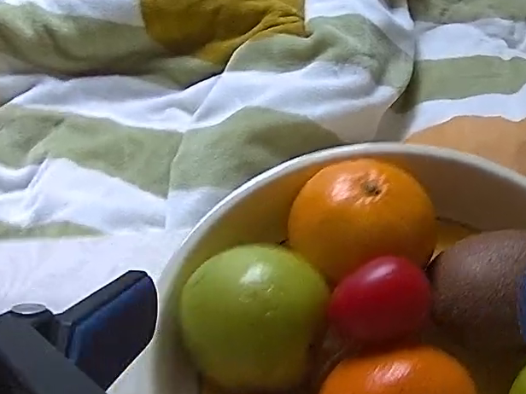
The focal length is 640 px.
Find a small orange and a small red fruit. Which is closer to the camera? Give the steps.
Small orange: pixel (359, 210), depth ~ 22.9 cm
Small red fruit: pixel (382, 303), depth ~ 20.1 cm
Compare the depths: 20.1 < 22.9
Closer: small red fruit
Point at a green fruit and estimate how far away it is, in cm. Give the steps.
Location: (254, 306)
Edge pixels: (178, 318), (324, 318)
Size in pixels = 324 - 178 = 146 px
Physical size ~ 4.9 cm
Depth = focal length * physical size / size in pixels = 640 * 4.9 / 146 = 21.5 cm
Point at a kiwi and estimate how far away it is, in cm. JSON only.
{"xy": [476, 275], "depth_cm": 22.4}
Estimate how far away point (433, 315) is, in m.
0.225
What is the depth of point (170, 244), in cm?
28.4
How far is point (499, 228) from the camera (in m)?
0.266
